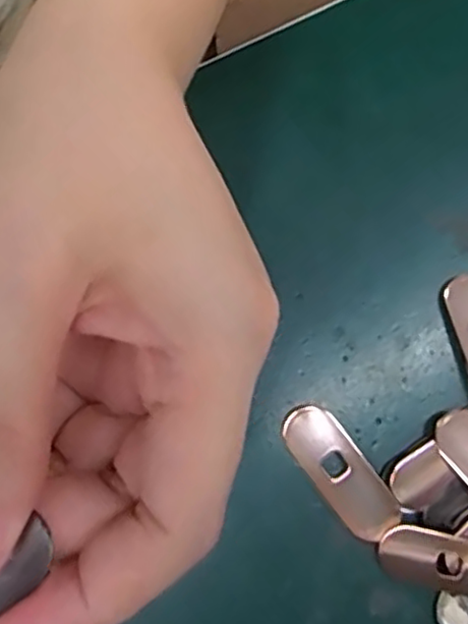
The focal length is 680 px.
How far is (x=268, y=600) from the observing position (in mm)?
235

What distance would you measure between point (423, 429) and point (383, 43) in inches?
5.89

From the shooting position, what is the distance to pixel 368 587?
23.8cm

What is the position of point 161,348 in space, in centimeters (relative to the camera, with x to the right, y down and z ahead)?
(-1.3, 0.6, 12.4)

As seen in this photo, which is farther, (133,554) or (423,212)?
(423,212)

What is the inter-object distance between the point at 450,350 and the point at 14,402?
0.17 m

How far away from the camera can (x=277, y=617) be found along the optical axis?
0.770 ft

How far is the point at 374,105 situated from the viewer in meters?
0.26

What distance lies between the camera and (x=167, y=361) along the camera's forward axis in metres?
0.12

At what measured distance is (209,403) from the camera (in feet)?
0.40

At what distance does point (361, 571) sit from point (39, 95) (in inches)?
7.38

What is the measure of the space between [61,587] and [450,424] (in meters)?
0.15

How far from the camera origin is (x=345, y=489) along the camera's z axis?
23.8 cm

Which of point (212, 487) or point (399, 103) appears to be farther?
point (399, 103)

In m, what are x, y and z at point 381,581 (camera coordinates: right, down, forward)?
(0.049, 0.090, 0.238)

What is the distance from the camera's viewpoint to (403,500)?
239mm

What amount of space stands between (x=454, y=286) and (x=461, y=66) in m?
0.09

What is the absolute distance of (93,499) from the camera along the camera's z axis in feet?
0.46

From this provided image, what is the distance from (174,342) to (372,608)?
15.8cm

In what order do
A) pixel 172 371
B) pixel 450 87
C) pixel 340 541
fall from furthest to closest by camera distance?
pixel 450 87
pixel 340 541
pixel 172 371

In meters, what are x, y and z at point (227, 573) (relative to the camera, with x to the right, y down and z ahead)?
(-0.002, 0.087, 0.235)

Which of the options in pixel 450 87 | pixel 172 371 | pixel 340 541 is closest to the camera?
pixel 172 371

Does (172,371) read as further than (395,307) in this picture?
No
